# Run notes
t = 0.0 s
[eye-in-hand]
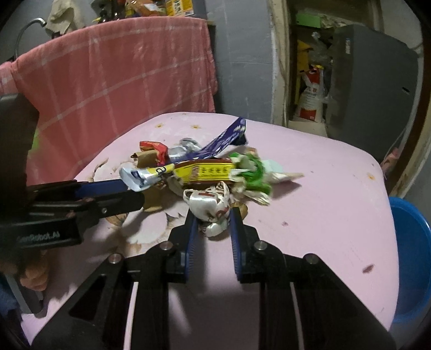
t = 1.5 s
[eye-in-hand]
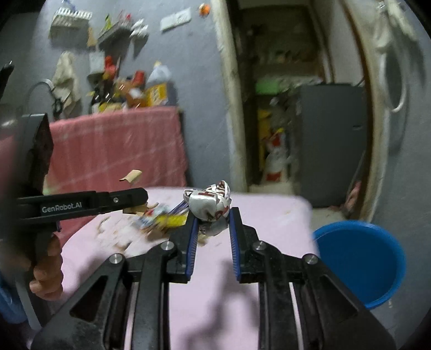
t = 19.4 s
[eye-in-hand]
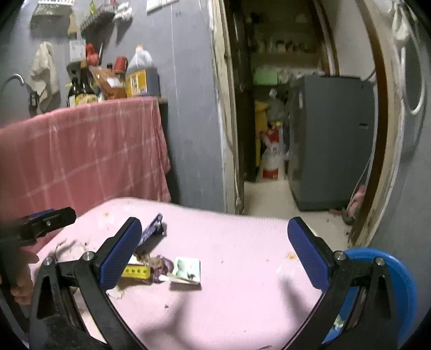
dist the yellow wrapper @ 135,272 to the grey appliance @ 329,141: 1007 mm
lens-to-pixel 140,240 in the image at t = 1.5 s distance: 253 mm
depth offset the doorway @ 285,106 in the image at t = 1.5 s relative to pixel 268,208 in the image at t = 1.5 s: 1120 mm
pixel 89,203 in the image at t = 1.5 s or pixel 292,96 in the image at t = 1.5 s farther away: pixel 292,96 in the image at t = 1.5 s
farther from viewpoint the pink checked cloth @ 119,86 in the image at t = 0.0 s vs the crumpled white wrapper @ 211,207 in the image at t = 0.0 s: the pink checked cloth
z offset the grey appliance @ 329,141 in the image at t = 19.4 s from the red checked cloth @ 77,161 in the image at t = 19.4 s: 492 mm
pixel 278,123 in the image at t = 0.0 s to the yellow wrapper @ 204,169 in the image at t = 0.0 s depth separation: 488 mm
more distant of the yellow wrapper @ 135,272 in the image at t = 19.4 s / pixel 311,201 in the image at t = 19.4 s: pixel 311,201 in the image at t = 19.4 s
